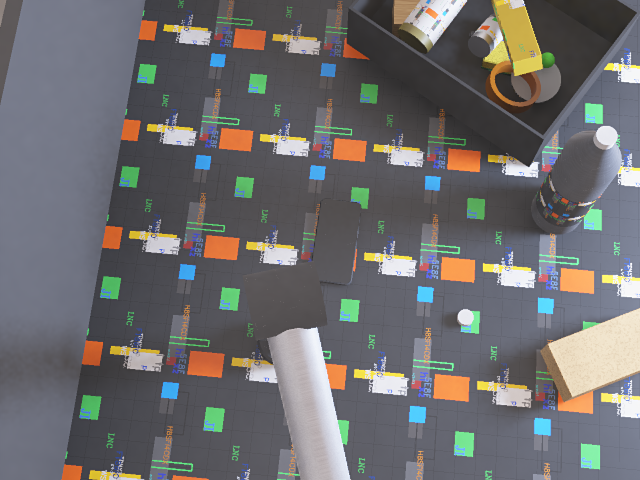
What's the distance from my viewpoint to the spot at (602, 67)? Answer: It's 1.73 m away.
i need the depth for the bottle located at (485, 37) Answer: Roughly 1.69 m.
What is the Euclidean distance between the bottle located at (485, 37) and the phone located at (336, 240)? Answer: 0.43 m or so.
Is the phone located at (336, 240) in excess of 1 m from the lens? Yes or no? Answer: Yes.
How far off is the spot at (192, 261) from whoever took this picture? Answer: Somewhere near 1.67 m.
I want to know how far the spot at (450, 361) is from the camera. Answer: It's 1.62 m away.
